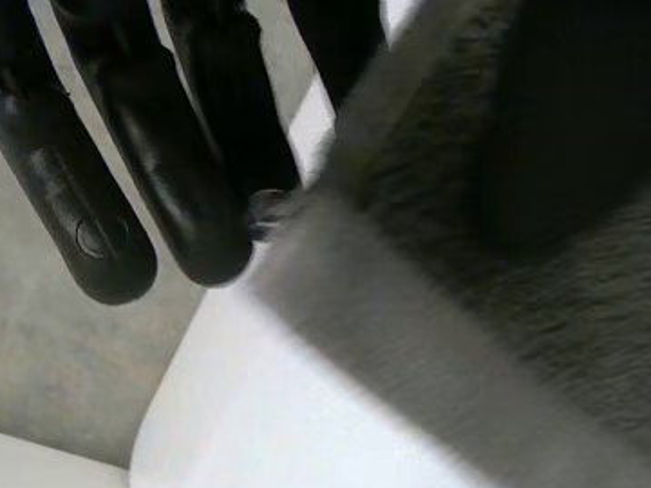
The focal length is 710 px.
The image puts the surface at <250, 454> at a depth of 378mm.
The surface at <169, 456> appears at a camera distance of 502mm.
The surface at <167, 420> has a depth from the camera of 547mm.
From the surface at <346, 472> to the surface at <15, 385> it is 386mm.
